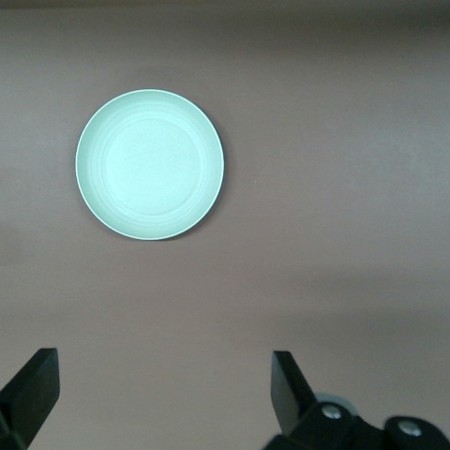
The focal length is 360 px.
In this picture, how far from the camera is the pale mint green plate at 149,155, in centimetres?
approx. 56.8 cm
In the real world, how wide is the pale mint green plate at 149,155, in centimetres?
approx. 23.0 cm
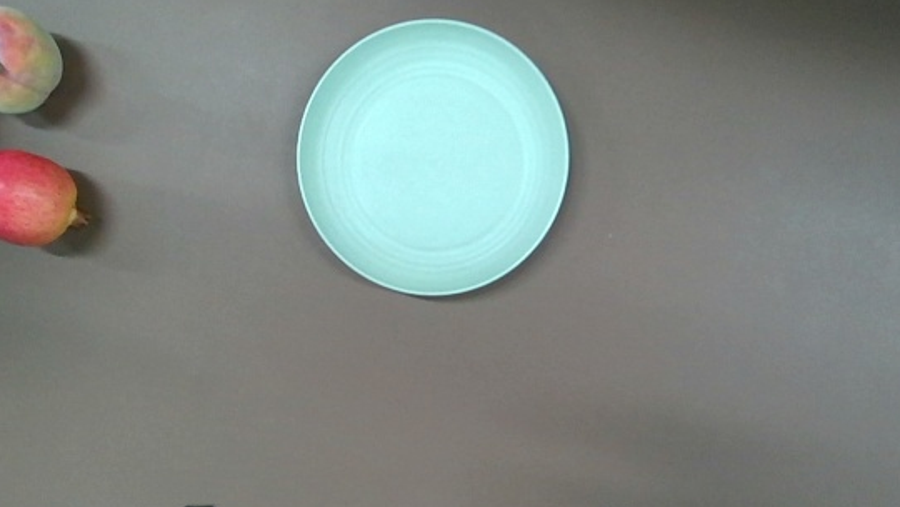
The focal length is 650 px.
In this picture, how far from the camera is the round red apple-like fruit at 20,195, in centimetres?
approx. 51.2 cm
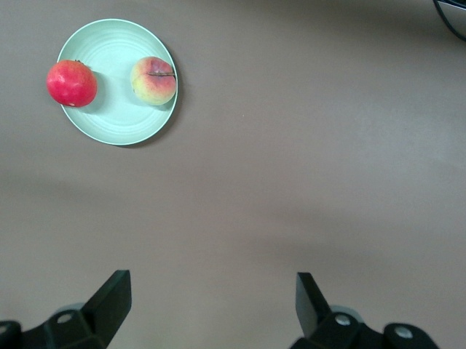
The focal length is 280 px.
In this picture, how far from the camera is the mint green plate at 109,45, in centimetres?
approx. 52.5 cm
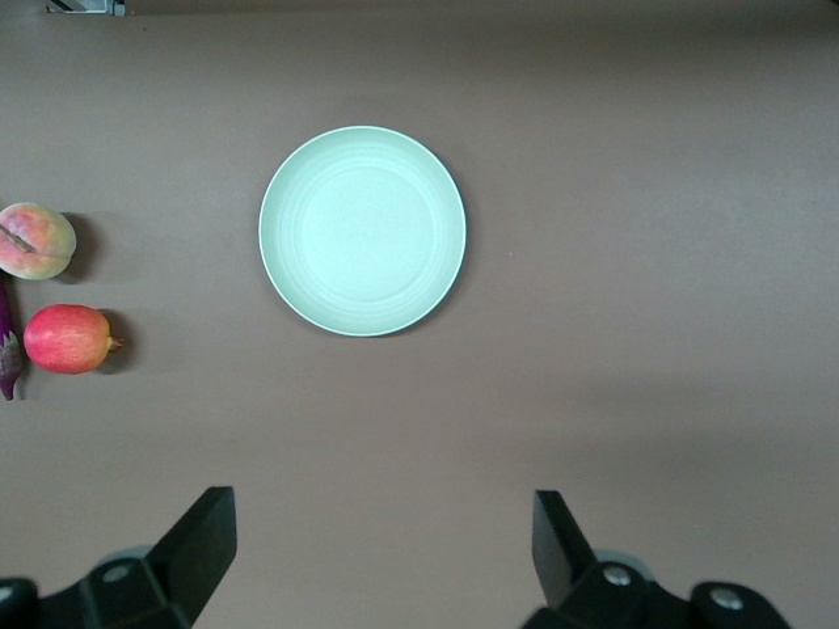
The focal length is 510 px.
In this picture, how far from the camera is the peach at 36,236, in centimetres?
approx. 52.9 cm
